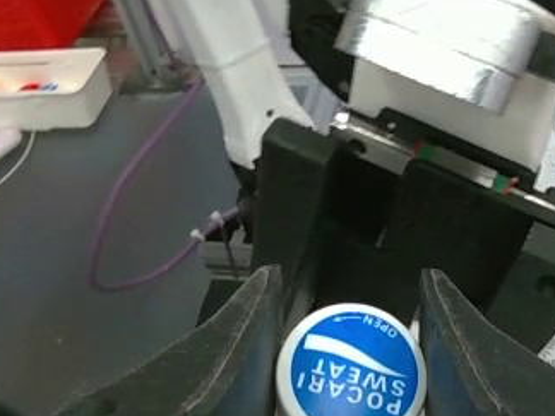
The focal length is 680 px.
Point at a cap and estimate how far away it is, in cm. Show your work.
Location: (350, 367)
Endpoints: (276, 392), (425, 392)
Apparent size = 425 - 276 = 149 px
Real size ≈ 2.6 cm
Depth = focal length * real size / apparent size = 680 * 2.6 / 149 = 11.9 cm
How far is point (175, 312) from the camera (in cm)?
63.7
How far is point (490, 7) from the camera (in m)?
0.144
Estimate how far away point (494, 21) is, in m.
0.144
